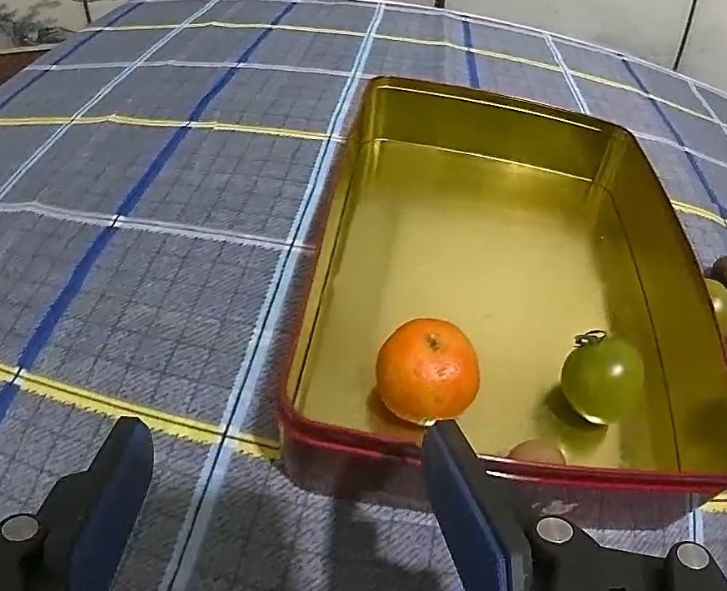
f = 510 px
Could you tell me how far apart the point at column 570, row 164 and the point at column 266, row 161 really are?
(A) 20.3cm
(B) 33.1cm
(A)
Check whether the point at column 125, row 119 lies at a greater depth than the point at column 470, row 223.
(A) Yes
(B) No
(A)
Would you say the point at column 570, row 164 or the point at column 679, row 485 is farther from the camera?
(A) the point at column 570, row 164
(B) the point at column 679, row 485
(A)
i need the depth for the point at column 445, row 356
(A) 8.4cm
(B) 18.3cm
(B)
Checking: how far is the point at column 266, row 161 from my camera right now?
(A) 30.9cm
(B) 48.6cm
(A)
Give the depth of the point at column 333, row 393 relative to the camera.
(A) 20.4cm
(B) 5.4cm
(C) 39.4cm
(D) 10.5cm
(A)
